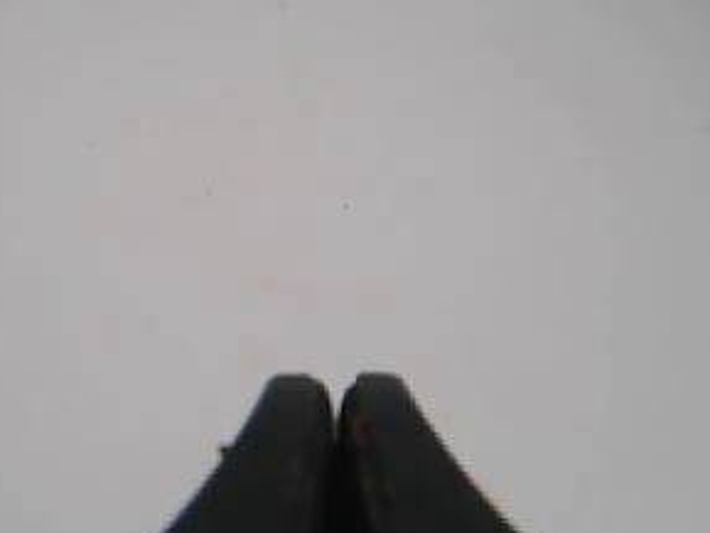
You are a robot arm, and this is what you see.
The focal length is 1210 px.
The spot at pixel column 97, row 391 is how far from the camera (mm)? The spot at pixel column 97, row 391 sits about 379 mm away.
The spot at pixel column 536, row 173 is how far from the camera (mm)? The spot at pixel column 536, row 173 sits about 487 mm away.
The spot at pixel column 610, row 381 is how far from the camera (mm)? The spot at pixel column 610, row 381 sits about 393 mm away.
